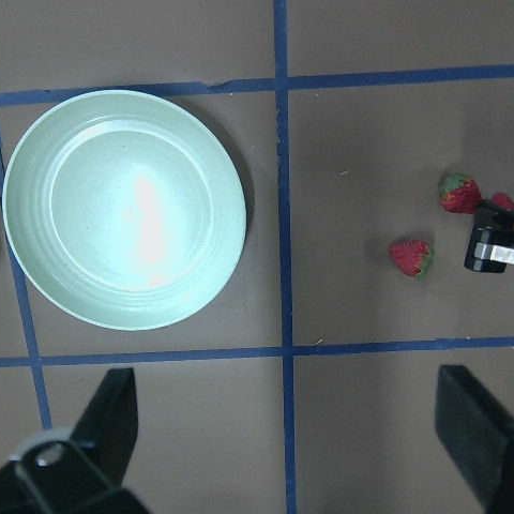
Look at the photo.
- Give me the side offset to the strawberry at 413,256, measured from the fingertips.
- Close to 11.8 centimeters right.
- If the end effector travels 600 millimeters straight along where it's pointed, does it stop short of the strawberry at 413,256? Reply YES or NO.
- NO
